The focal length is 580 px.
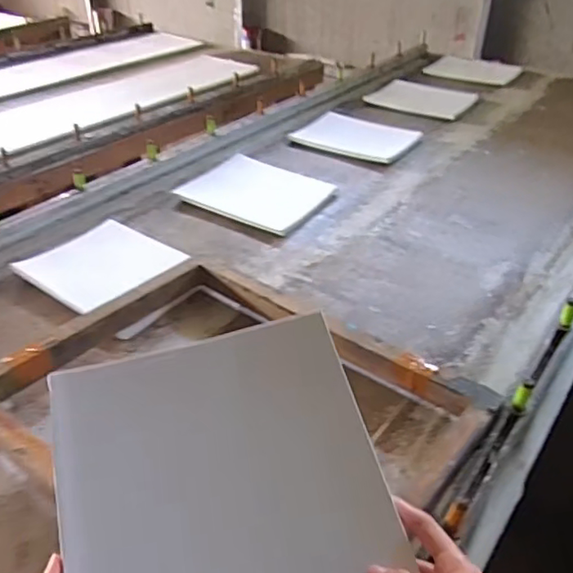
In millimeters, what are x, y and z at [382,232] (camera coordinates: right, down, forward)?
(177, -99, 1072)

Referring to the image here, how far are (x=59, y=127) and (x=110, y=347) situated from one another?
942 mm

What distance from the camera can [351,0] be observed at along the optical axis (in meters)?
2.54

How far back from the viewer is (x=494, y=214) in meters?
1.11

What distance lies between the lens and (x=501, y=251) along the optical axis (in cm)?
101.3

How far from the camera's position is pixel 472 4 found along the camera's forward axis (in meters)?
2.23

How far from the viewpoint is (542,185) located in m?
1.20

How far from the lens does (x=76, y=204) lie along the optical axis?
112.6 cm

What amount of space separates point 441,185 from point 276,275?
454 mm

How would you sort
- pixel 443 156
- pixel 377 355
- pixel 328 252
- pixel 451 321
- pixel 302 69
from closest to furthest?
pixel 377 355 < pixel 451 321 < pixel 328 252 < pixel 443 156 < pixel 302 69

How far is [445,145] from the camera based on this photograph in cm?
141.4

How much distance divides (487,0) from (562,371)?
1.88 metres

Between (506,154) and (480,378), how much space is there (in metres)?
0.79

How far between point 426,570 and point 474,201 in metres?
0.89

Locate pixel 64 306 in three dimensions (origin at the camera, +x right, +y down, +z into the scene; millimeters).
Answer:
(-342, 31, 896)

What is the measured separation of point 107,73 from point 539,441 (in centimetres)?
197.1

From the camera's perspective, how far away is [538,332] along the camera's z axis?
0.81 metres

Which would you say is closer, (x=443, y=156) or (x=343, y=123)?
(x=443, y=156)

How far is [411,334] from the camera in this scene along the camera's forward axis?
0.84 meters

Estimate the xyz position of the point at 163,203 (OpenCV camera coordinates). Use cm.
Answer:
(-24.7, -16.8, 117.5)

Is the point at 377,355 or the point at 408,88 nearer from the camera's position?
the point at 377,355

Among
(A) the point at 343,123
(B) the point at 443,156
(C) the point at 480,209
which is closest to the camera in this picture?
(C) the point at 480,209

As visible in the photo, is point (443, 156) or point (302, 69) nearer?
point (443, 156)
